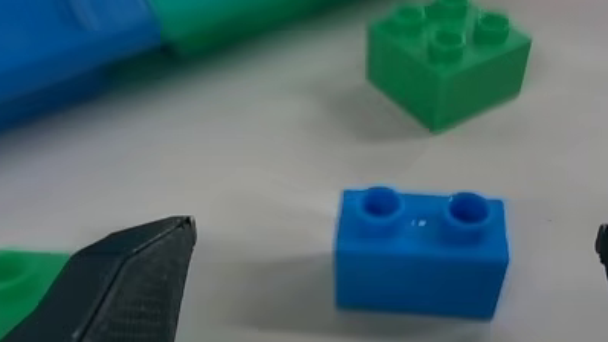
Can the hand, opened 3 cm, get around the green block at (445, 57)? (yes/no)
no
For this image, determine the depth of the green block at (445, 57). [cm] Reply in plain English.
15.2 cm from the camera.
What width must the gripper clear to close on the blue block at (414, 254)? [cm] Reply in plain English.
The blue block at (414, 254): about 3.1 cm.
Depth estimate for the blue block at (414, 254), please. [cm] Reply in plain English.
10.8 cm or so.
